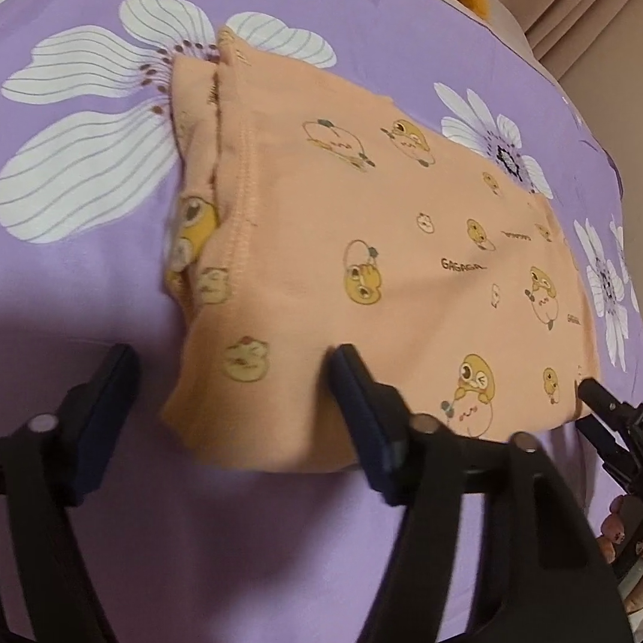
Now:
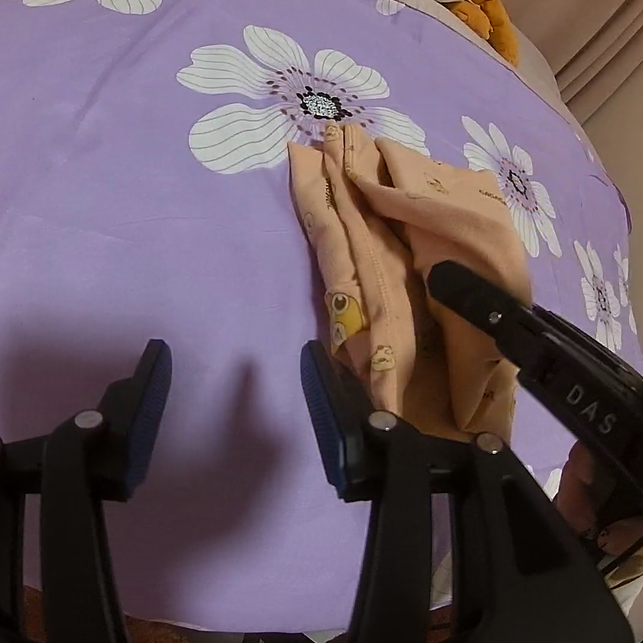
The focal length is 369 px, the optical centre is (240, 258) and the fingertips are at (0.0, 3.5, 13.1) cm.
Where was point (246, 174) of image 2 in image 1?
[74, 241]
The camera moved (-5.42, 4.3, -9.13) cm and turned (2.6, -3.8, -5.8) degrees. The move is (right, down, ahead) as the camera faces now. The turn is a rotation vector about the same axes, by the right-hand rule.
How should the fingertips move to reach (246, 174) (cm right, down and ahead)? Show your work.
Same point in image 1: (74, 241)
Lens distortion: small
With the camera's turn undone = (74, 241) rotated by (-2.6, 3.8, 5.8) degrees = (105, 243)
Disparity in x = 105 - 246 = -141 px
Pixels from centre = 105 - 240 = -135 px
Depth = (focal length * move right - pixels from centre * move ahead) / disparity = (369 * (-5.42) - (-135) * (-9.13)) / (-141) = (-1999.98 - 1232.55) / (-141) = -3232.53 / (-141) = 22.9 cm
Right of the camera = (x - centre x) * depth / focal length = (246 - 240) * 22.9 / 369 = 0.4 cm
Down from the camera = (y - centre y) * depth / focal length = (174 - 258) * 22.9 / 369 = -5.2 cm
Offset = (right, down, depth) - fingertips = (0.4, -5.2, 22.9) - (0.0, 3.5, 13.1) = (0.4, -8.7, 9.8) cm
If I closed now, would that point be between the fingertips? no
